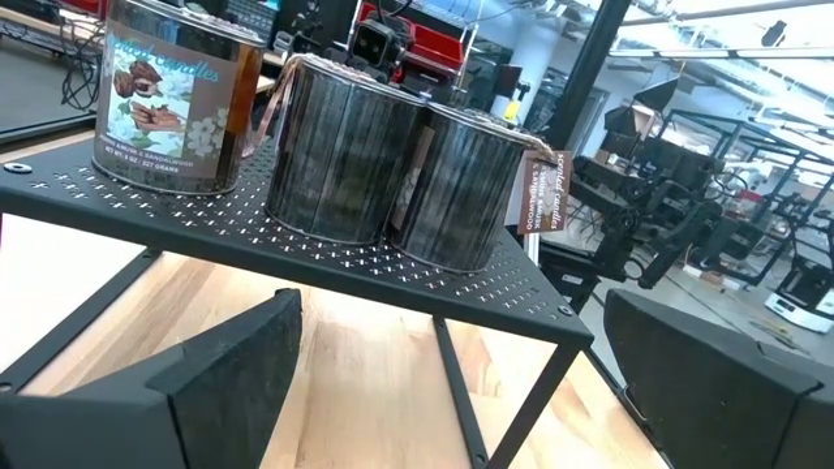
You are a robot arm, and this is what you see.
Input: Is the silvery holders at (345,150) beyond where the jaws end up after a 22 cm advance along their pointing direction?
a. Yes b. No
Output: b
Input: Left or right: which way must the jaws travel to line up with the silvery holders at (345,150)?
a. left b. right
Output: a
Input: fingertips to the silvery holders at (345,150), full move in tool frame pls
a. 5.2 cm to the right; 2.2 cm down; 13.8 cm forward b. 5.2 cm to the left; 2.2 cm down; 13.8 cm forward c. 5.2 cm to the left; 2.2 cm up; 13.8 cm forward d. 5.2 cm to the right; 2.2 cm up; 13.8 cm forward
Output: c
